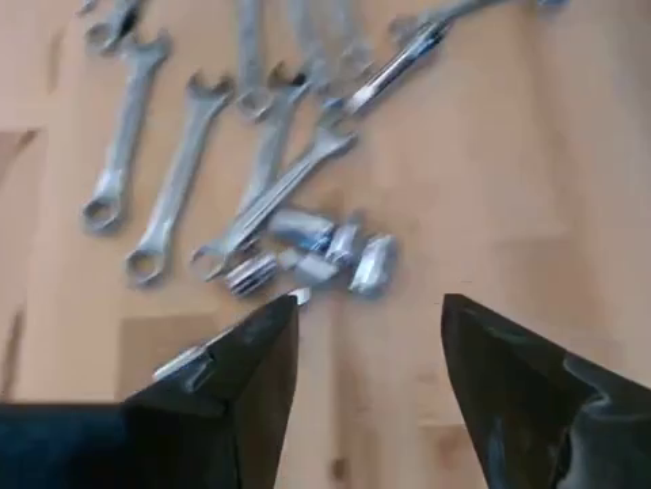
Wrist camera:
**Question:** Checking: how far is the sockets located at (373, 266) from my camera right now? Give it in cm. Format: JSON
**Answer:** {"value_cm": 20.3}

**Question:** Along the viewing direction, how far away is the surface at (403, 435)? Give it in cm. Format: JSON
**Answer:** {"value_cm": 18.9}

**Question:** Of the surface at (311, 284) and the surface at (501, 338), which one is farther from the camera? Format: JSON
**Answer:** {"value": "surface at (311, 284)"}

**Question:** Give me the direct distance from the surface at (601, 143) to the sockets located at (373, 266). Give it in cm. Format: JSON
**Answer:** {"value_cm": 14.6}

**Question:** Checking: how far is the surface at (351, 243) from my camera right now? Give it in cm. Format: JSON
**Answer:** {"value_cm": 20.3}

**Question:** how far is it the surface at (351, 243) to the surface at (303, 131)
Give it in cm. Format: JSON
**Answer:** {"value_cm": 7.0}

**Question:** Does the surface at (303, 131) fall at a range of less than 10 centimeters from the camera? Format: JSON
**Answer:** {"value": false}

**Question:** depth of the surface at (601, 143)
Give it in cm. Format: JSON
**Answer:** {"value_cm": 23.4}

